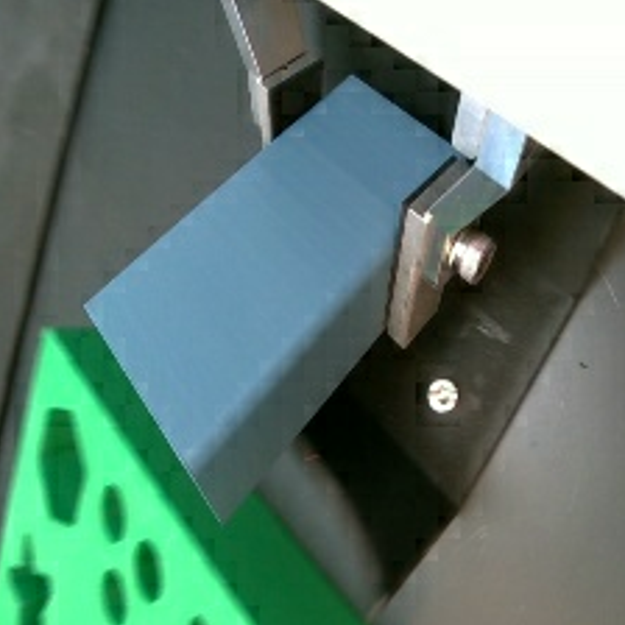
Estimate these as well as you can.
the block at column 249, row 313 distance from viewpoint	4.6in
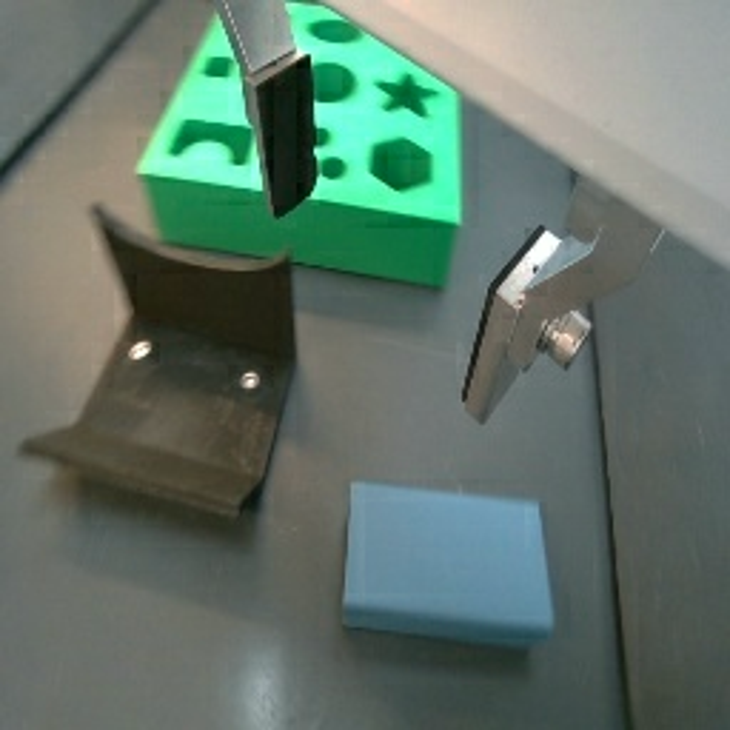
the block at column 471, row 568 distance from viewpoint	8.6in
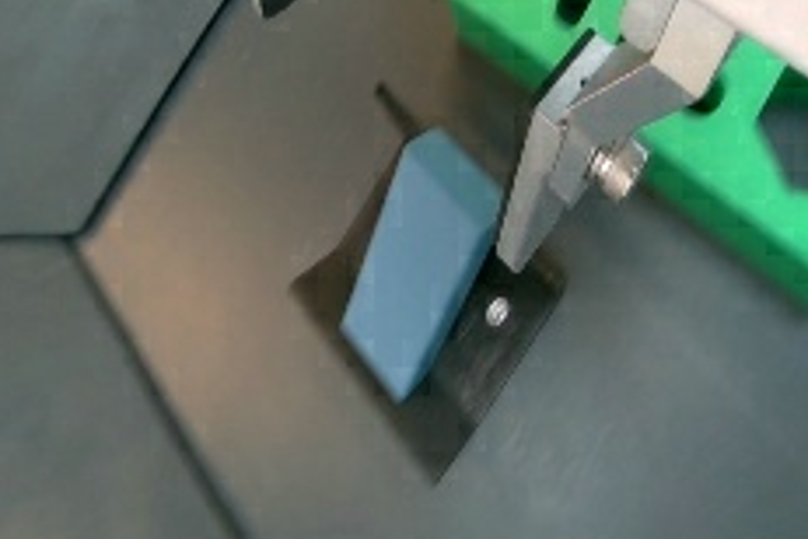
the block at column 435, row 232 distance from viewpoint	10.2in
